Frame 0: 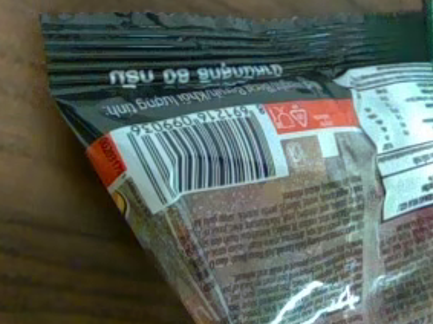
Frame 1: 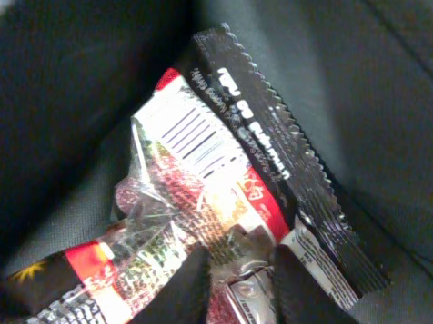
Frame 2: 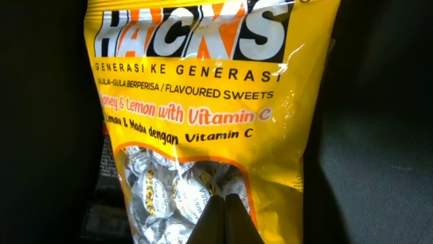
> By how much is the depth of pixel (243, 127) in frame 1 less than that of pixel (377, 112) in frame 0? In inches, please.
1 in
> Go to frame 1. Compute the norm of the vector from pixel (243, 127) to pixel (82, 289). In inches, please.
3 in
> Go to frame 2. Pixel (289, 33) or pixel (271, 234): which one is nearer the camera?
pixel (289, 33)
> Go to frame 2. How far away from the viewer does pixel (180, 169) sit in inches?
4 in
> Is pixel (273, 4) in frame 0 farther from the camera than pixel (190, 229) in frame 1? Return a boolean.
true
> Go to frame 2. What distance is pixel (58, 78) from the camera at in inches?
5 in
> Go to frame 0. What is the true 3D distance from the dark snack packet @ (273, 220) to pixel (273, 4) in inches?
2 in
